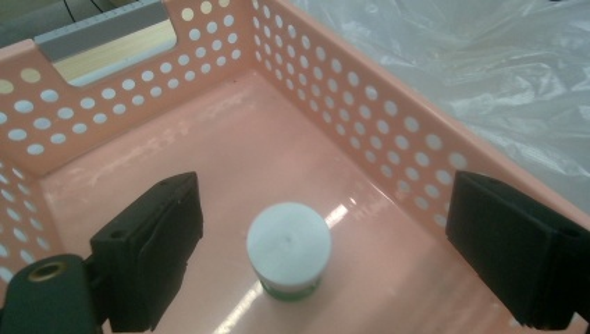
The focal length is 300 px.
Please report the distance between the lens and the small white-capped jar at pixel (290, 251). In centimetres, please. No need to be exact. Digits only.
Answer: 14
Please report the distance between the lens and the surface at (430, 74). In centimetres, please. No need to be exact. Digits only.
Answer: 28
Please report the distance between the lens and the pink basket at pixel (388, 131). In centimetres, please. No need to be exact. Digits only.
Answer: 18
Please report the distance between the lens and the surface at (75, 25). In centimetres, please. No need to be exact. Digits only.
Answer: 19
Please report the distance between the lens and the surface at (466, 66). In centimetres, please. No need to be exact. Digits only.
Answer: 29
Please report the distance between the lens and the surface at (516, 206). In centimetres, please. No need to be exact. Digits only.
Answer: 7
